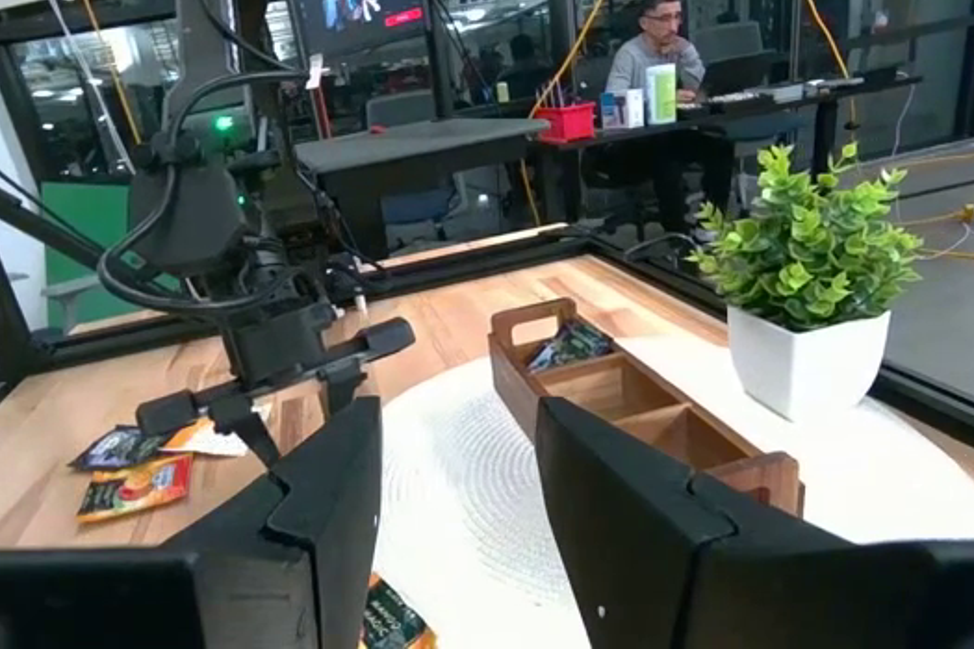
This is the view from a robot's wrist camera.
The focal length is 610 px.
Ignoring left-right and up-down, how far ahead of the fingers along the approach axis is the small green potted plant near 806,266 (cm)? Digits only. 23.9
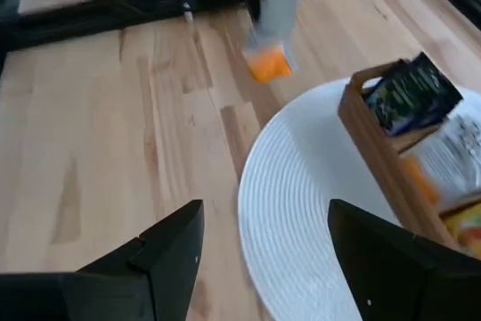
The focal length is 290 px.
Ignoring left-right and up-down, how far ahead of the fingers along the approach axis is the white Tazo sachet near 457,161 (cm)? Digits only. 15.7
